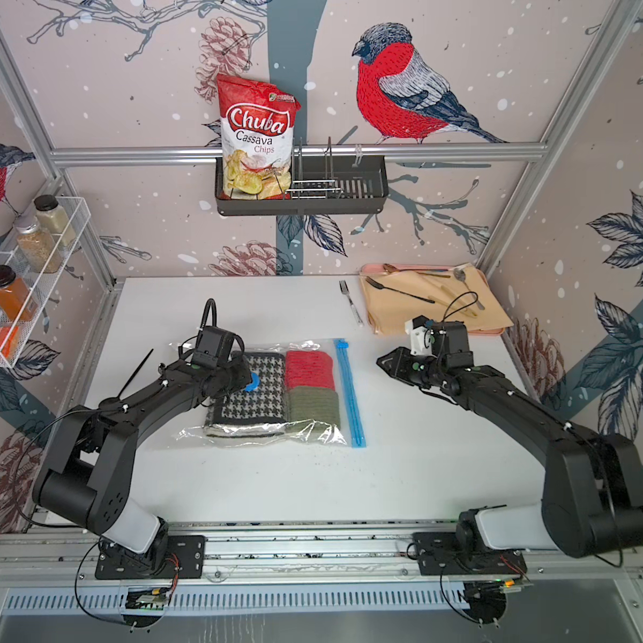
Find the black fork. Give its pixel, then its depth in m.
(424, 299), 1.174 m
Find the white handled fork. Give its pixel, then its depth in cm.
(359, 321), 111.4 cm
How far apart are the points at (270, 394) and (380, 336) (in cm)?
35.7
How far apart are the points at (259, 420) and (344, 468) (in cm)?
21.3
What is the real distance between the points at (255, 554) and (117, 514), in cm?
39.6
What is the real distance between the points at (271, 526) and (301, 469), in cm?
12.8
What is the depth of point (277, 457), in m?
0.876
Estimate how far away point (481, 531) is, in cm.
63.6
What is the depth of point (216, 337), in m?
0.730
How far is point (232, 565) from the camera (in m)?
0.738
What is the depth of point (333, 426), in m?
0.881
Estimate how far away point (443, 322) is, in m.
0.751
